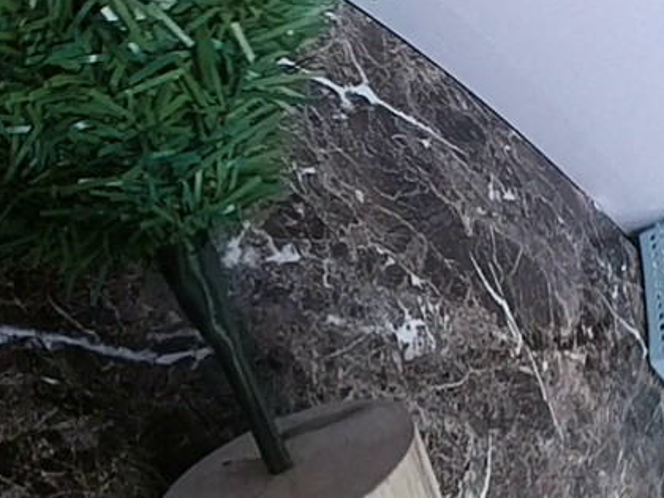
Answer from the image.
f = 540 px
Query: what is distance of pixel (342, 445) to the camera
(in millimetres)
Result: approx. 167 mm
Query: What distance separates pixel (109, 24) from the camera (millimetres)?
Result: approx. 108 mm
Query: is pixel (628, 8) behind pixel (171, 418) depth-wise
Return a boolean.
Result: true
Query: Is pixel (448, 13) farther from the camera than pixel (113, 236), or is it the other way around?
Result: pixel (448, 13)
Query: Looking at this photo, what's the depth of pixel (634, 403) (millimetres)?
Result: approx. 511 mm
